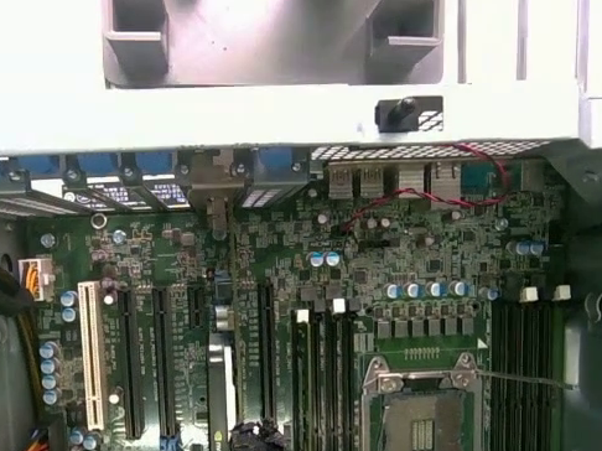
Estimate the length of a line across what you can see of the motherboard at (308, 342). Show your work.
Actual span: about 28.7 cm
Edge pixels: (42, 342), (515, 342)
Apparent span = 515 - 42 = 473 px
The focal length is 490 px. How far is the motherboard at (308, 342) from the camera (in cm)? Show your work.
Depth = focal length * actual span / apparent span = 490 * 28.7 / 473 = 29.7 cm
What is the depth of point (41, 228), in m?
0.284
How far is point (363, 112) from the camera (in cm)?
13.7
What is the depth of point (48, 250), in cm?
28.5
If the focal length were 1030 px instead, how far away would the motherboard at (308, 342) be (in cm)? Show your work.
Depth = focal length * actual span / apparent span = 1030 * 28.7 / 473 = 62.5 cm
